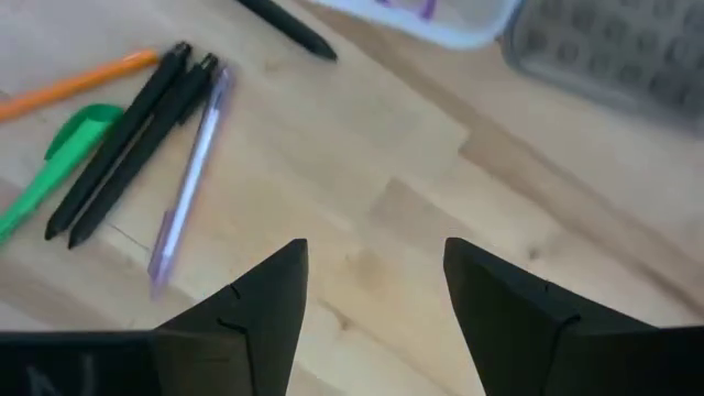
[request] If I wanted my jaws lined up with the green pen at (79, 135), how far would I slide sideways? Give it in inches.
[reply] Left by 6.4 inches.
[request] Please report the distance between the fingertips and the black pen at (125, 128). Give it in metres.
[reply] 0.170 metres.
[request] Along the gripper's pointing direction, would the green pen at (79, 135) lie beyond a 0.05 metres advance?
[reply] Yes.
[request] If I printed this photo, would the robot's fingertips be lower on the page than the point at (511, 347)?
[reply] No.
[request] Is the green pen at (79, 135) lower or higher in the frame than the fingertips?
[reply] Higher.
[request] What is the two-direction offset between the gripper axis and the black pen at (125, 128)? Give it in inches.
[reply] Left by 5.3 inches / up by 0.9 inches.
